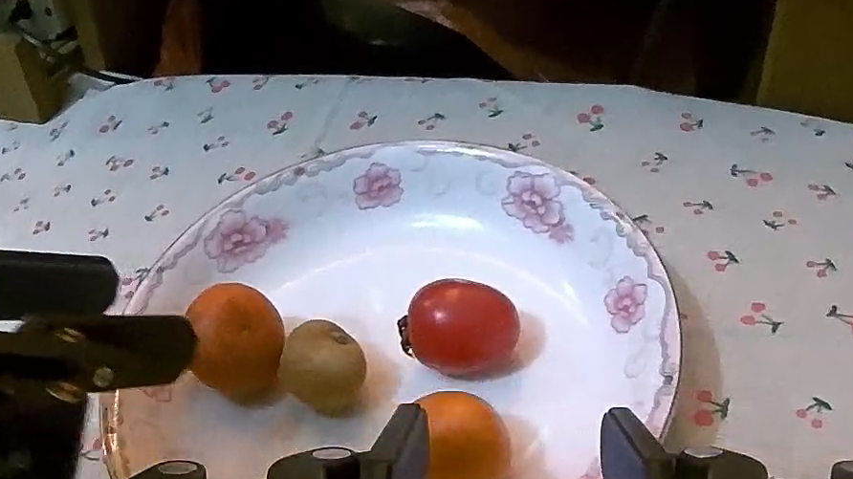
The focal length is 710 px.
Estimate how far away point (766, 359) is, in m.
0.231
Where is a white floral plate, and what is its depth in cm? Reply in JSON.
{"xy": [345, 235], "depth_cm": 26.5}
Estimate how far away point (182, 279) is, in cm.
23.3
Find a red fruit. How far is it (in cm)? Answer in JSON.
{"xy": [456, 326], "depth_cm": 21.1}
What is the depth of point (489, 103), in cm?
34.0
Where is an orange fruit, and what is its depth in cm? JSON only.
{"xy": [238, 330], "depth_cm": 20.3}
